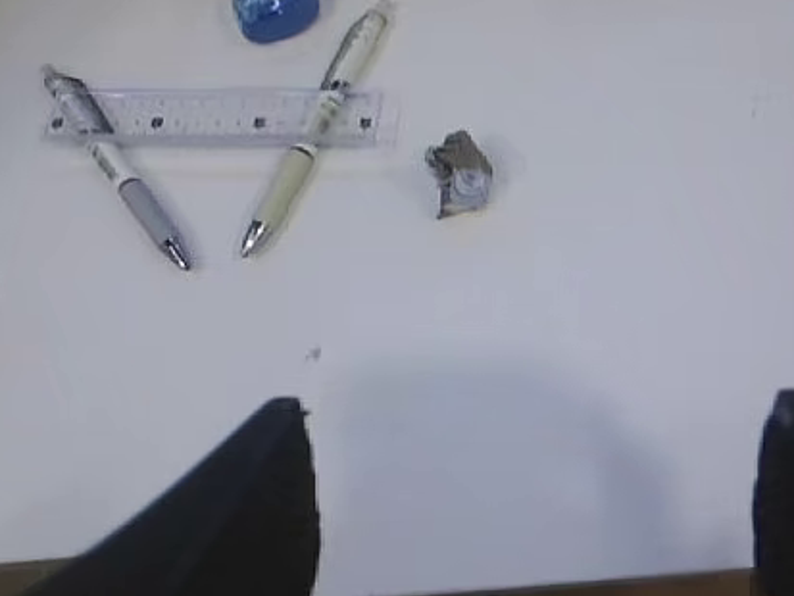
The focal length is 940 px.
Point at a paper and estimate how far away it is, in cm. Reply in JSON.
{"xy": [460, 173], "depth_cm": 39.0}
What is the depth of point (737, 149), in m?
0.413
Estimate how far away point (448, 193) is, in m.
0.400
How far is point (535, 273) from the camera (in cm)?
39.7
